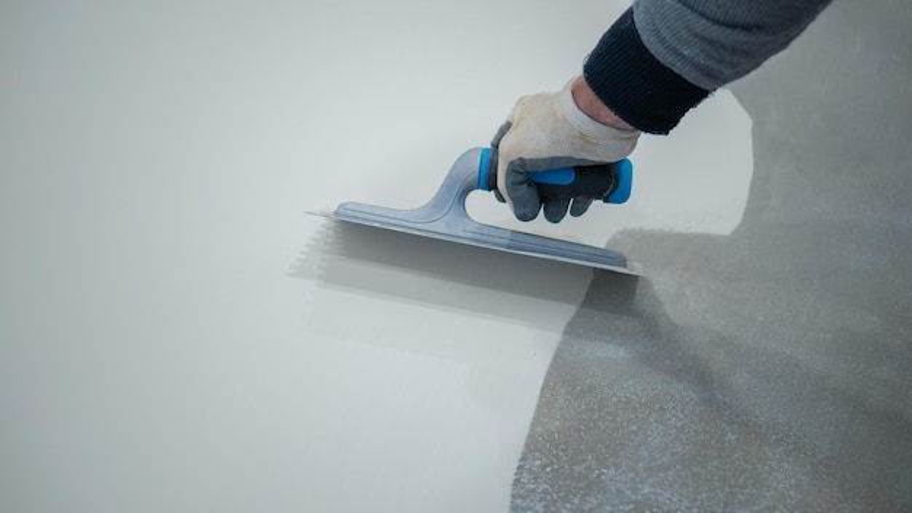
Which is nearest the camera out of the work glove at column 551, row 149 and the dark blue cuff?
the dark blue cuff
Can you tell whether the work glove at column 551, row 149 is broader than 4.5 centimetres? True or false?
true
For this image, determine the depth of the blue trowel handle. Give it in cm.
56 centimetres
longest dimension the notched trowel
Give it in cm.
30 centimetres
I need the actual distance from the work glove at column 551, row 149 to the notched trowel at column 493, row 236, not the on-screen one. Give it in cm.
12 centimetres
